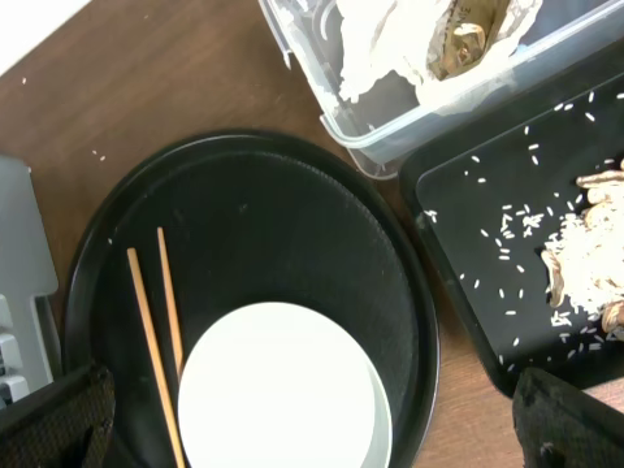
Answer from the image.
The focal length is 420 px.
The axial distance from the jaws to the black tray @ (284,233) is 0.264 meters.
Measured left/right from the fingertips, the black tray @ (284,233) sits 0.025 meters left.
